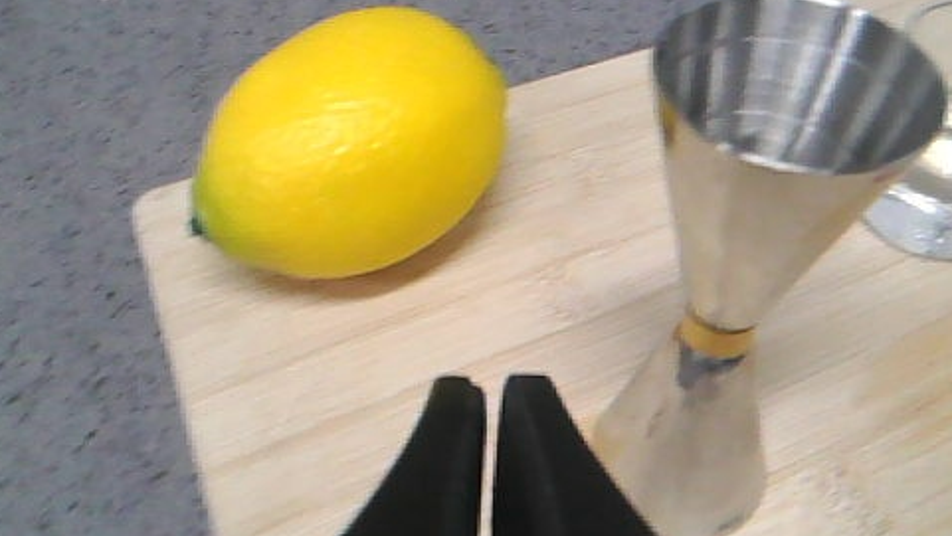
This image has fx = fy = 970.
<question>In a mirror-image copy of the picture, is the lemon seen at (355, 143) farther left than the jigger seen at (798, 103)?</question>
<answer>no</answer>
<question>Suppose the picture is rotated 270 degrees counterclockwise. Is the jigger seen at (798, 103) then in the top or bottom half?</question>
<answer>bottom</answer>
